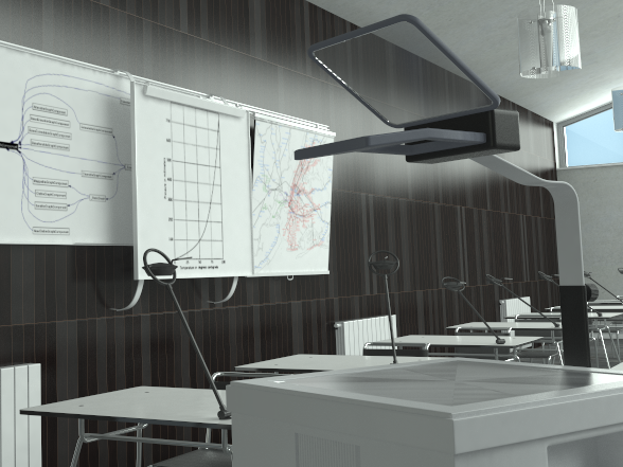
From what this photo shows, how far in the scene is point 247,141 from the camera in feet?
19.9

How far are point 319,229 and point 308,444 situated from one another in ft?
18.8

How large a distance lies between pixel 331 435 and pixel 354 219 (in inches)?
259

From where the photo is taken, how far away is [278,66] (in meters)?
6.95

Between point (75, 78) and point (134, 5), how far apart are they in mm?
793

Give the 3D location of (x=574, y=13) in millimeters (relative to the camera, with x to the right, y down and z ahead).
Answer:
(1544, -1297, 5572)

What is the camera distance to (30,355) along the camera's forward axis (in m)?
4.56

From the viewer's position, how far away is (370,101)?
1.63 meters

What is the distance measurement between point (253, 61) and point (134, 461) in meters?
2.91

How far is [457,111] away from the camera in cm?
155

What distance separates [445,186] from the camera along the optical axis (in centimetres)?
998

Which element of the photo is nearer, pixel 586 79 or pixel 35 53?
pixel 35 53

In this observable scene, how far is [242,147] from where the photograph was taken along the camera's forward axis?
19.6 feet

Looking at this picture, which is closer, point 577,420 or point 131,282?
point 577,420

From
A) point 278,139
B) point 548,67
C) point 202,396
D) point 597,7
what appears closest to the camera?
point 202,396

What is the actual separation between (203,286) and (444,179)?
15.2 feet

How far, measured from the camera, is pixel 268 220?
6.47 m

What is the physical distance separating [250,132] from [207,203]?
1091 mm

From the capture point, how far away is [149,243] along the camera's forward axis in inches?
200

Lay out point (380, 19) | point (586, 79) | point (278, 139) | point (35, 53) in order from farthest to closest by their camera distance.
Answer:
point (586, 79)
point (380, 19)
point (278, 139)
point (35, 53)

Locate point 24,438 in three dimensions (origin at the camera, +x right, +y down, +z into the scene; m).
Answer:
(-1.35, 0.97, 4.41)

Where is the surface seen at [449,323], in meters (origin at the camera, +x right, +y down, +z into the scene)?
(1.42, 0.92, 9.83)

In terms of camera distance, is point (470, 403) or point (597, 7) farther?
point (597, 7)
